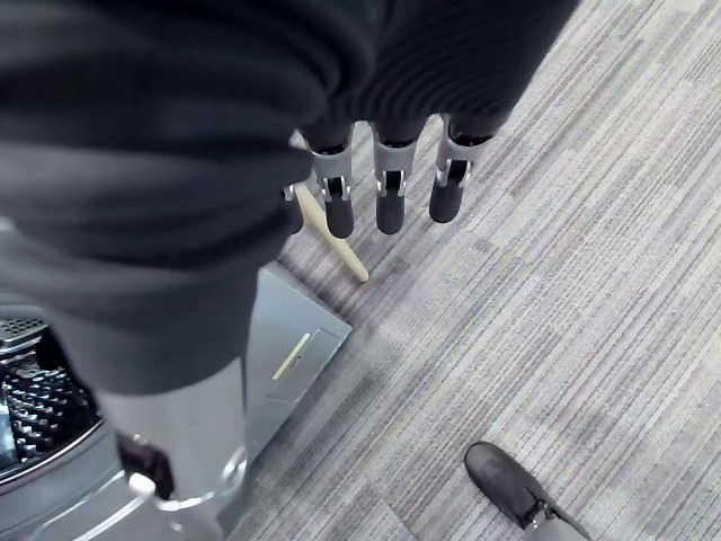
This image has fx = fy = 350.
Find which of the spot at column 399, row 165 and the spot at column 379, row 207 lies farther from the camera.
the spot at column 379, row 207
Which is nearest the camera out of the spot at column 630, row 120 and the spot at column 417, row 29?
the spot at column 417, row 29
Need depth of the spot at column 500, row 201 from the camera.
664 millimetres
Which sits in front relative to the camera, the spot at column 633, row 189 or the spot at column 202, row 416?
the spot at column 202, row 416
